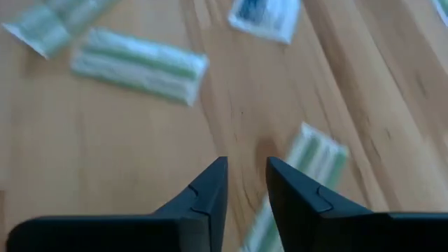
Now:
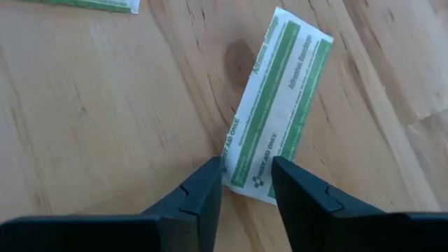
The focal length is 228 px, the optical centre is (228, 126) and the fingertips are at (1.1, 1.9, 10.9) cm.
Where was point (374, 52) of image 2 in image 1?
[375, 161]
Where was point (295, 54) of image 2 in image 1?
[316, 159]
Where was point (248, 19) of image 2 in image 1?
[276, 123]
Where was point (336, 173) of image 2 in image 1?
out of view
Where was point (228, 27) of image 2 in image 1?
[260, 125]
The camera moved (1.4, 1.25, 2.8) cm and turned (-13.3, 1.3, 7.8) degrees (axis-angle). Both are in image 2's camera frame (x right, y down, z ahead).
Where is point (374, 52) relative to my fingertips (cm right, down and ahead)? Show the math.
In image 1: (375, 161)
Lens distortion: small
Without the rotation = (375, 161) rotated by (13.3, -1.3, -7.8) degrees = (368, 88)
Parallax in y = 88 − 52 = 36 px
Pixels from centre = 88 − 126 = -38 px
Depth = (focal length × move down − pixels from centre × move ahead) / parallax = (228 × 1.25 − (-38) × 2.8) / 36 = (285 − (-106.4)) / 36 = 391.4 / 36 = 10.9 cm
Right of the camera = (x − centre x) × depth / focal length = (374 − 228) × 10.9 / 228 = 7.0 cm
Down from the camera = (y − centre y) × depth / focal length = (52 − 126) × 10.9 / 228 = -3.5 cm
Offset = (right, down, depth) − fingertips = (7.0, -3.5, 10.9) − (1.1, 1.9, 10.9) = (5.9, -5.4, 0.0) cm
Between the fingers? no
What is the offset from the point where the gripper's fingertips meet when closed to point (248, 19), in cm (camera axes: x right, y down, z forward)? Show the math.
In image 1: (276, 123)
Lens distortion: small
Without the rotation = (276, 123) rotated by (13.3, -1.3, -7.8) degrees = (268, 63)
Parallax in y = 63 − 19 = 44 px
Pixels from centre = 63 − 126 = -63 px
Depth = (focal length × move down − pixels from centre × move ahead) / parallax = (228 × 1.25 − (-63) × 2.8) / 44 = (285 − (-176.4)) / 44 = 461.4 / 44 = 10.5 cm
Right of the camera = (x − centre x) × depth / focal length = (248 − 228) × 10.5 / 228 = 0.9 cm
Down from the camera = (y − centre y) × depth / focal length = (19 − 126) × 10.5 / 228 = -4.9 cm
Offset = (right, down, depth) − fingertips = (0.9, -4.9, 10.5) − (1.1, 1.9, 10.9) = (-0.2, -6.8, -0.4) cm
Between the fingers? no
